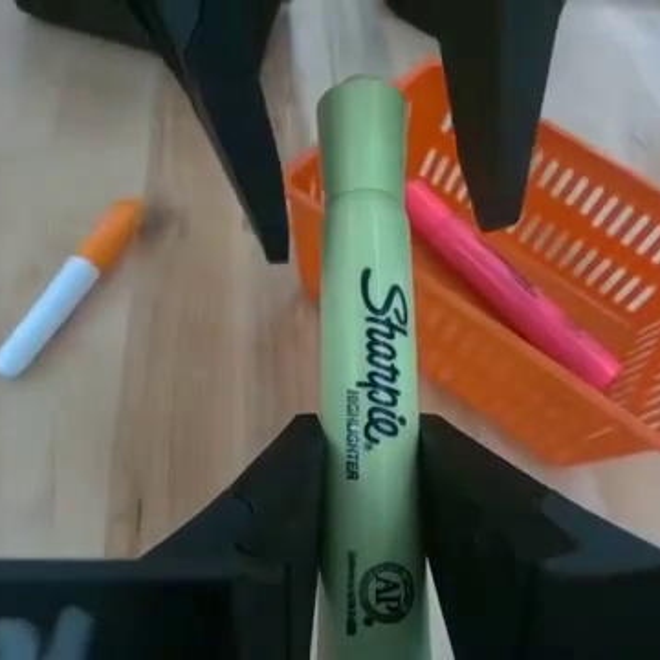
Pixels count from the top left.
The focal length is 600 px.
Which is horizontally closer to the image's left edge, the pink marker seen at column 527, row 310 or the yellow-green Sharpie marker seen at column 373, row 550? the yellow-green Sharpie marker
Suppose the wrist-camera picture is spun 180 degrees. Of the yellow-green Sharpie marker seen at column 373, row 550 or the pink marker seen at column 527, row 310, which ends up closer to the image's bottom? the pink marker
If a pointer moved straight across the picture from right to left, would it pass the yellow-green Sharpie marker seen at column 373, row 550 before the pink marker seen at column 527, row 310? no
